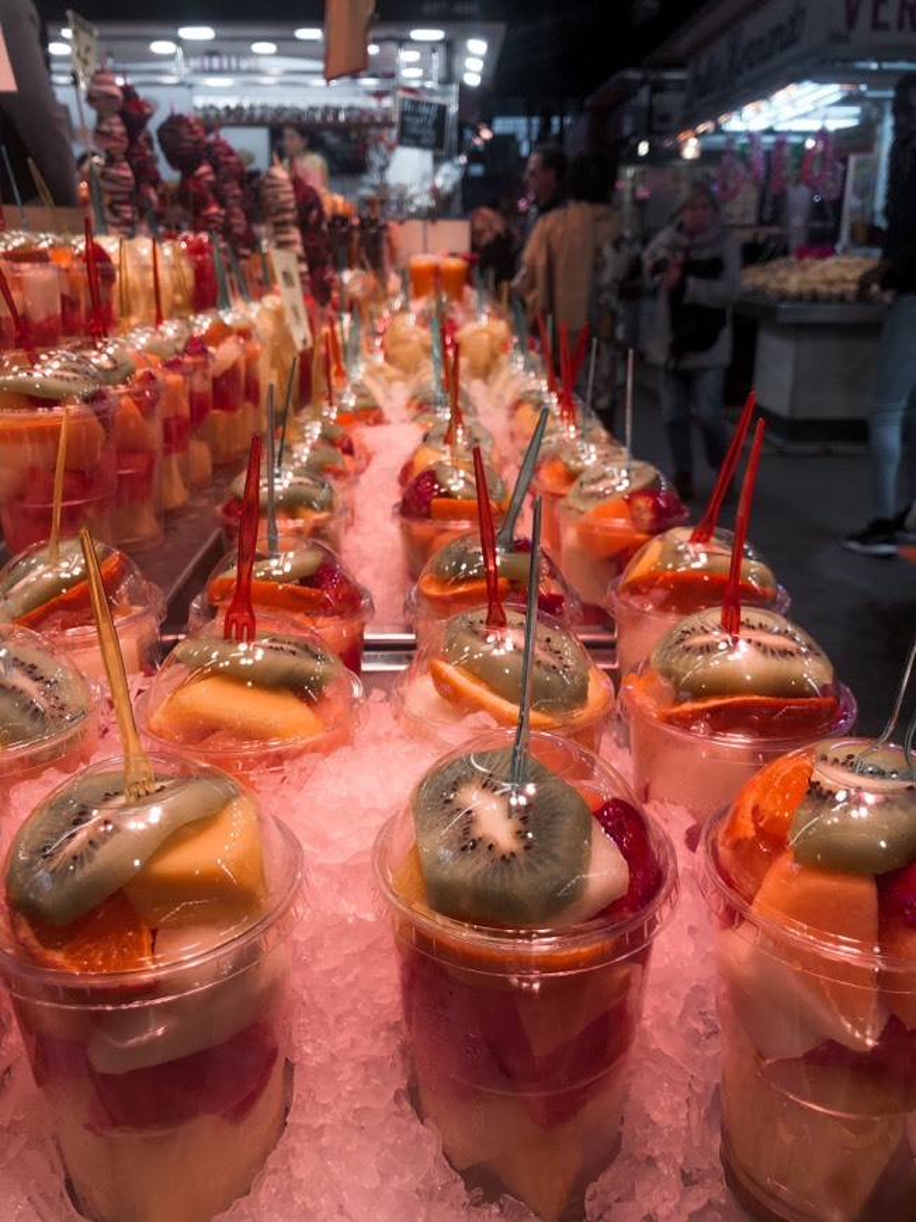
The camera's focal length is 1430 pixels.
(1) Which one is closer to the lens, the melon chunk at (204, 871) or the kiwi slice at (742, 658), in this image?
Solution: melon chunk
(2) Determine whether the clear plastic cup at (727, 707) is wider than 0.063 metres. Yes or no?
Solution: yes
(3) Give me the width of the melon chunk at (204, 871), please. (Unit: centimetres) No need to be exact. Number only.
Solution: 5
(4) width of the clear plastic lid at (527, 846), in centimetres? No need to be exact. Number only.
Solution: 9
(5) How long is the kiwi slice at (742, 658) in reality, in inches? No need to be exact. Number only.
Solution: 3
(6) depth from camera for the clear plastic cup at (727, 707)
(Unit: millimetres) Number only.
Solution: 589
